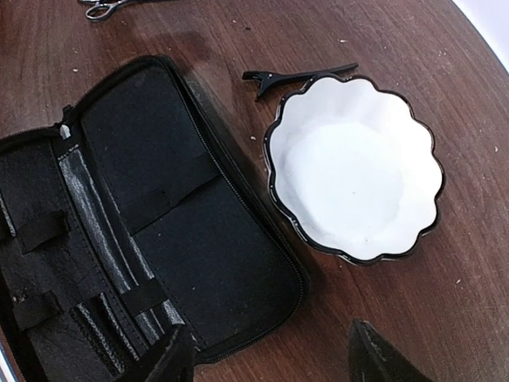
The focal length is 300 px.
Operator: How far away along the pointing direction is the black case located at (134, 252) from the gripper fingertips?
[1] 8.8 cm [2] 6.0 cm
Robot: [1]
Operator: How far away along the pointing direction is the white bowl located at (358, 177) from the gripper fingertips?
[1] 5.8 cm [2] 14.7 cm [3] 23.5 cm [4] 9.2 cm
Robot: [2]
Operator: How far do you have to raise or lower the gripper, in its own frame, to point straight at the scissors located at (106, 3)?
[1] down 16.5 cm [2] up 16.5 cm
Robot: [2]
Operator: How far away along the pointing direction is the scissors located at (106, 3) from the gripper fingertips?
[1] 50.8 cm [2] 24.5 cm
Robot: [2]
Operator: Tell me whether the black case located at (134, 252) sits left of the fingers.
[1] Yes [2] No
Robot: [1]
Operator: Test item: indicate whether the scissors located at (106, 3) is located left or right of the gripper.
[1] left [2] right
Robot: [1]
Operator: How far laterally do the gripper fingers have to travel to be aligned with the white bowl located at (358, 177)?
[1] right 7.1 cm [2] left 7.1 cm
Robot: [1]
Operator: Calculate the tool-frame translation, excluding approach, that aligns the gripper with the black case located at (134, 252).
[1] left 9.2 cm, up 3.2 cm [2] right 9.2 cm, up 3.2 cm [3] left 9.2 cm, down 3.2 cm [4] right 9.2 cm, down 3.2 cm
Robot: [3]
